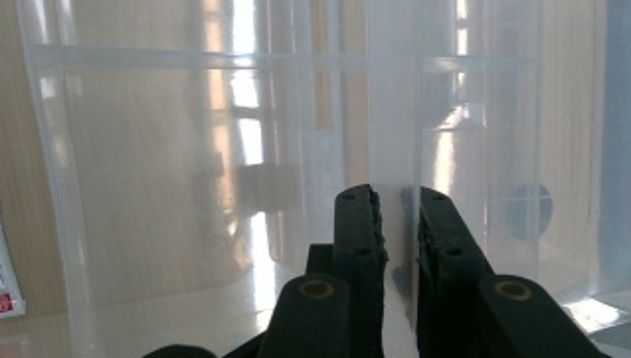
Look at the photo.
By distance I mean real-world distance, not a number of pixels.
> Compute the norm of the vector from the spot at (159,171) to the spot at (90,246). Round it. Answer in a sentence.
A straight line from the spot at (159,171) to the spot at (90,246) would be 5cm long.
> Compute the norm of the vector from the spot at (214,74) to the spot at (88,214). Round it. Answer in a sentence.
A straight line from the spot at (214,74) to the spot at (88,214) would be 10cm long.
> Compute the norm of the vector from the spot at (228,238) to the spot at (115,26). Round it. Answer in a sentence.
A straight line from the spot at (228,238) to the spot at (115,26) would be 13cm long.
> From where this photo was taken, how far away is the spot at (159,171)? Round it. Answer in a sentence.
Seen from the camera, the spot at (159,171) lies at a depth of 24cm.
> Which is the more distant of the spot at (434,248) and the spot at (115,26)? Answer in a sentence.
When the spot at (434,248) and the spot at (115,26) are compared by camera distance, the farther is the spot at (115,26).
